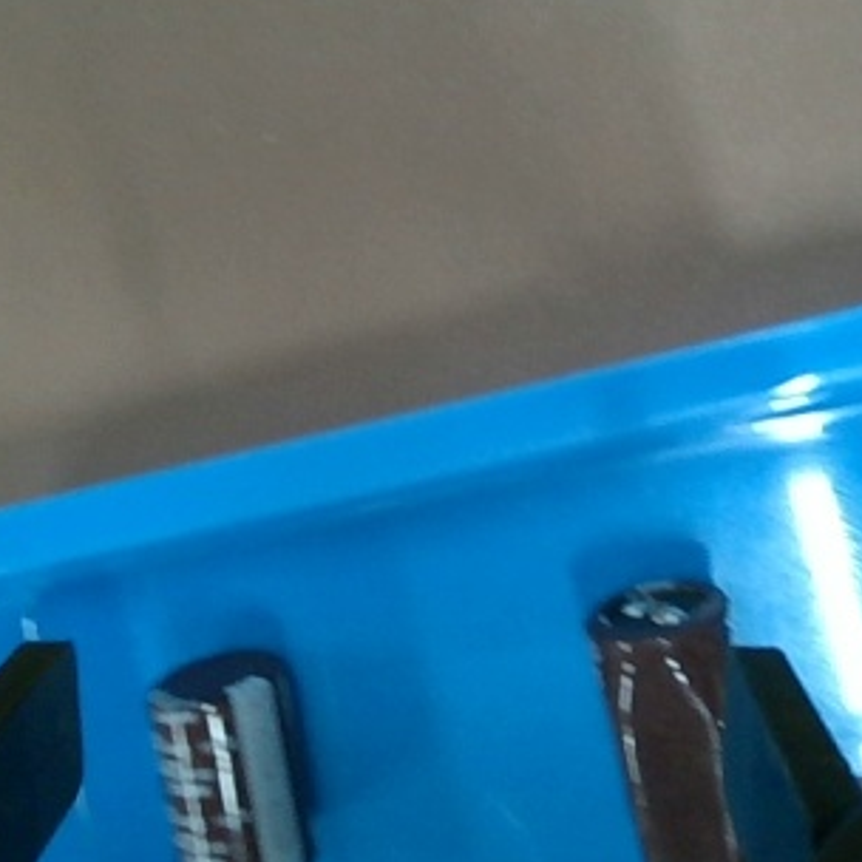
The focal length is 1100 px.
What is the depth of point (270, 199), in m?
0.246
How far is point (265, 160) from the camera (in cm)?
24.5
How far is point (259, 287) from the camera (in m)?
0.249
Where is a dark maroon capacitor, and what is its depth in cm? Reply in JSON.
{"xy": [225, 718], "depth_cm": 22.8}
